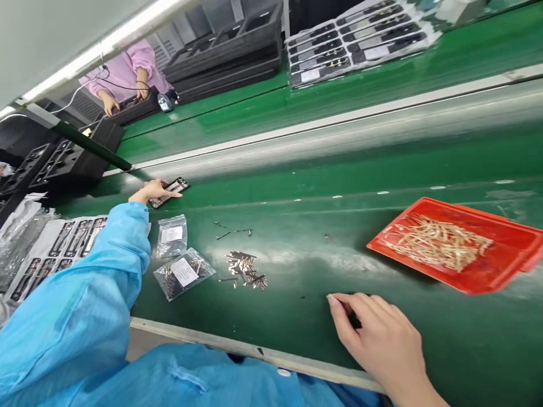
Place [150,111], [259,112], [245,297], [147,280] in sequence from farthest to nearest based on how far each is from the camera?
1. [150,111]
2. [259,112]
3. [147,280]
4. [245,297]

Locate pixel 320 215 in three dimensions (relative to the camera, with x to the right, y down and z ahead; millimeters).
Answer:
(98, 35, 439)

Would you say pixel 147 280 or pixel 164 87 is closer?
pixel 147 280

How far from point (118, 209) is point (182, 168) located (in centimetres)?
33.7

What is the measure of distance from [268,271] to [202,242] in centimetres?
18.0

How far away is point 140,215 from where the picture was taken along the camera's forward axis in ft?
1.166

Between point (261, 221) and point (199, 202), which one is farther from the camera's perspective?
point (199, 202)

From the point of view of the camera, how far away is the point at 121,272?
23.2 cm

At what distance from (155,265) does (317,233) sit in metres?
0.430

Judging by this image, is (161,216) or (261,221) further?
(161,216)

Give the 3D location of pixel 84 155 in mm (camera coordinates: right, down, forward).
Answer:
(-832, -295, 585)

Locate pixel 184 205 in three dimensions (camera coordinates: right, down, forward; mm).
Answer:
(-271, 11, 509)

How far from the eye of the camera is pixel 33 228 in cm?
48.1

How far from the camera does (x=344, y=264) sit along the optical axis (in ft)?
1.274

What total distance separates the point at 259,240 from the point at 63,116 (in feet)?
11.923

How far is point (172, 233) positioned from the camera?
44.5 centimetres

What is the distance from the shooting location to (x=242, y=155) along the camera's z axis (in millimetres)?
570

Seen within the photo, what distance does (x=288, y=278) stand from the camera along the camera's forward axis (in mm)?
381

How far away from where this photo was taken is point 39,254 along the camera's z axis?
419 mm

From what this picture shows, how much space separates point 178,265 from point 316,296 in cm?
30.3

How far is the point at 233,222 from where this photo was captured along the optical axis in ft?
1.468

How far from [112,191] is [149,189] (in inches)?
25.06

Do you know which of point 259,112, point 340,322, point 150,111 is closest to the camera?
point 340,322
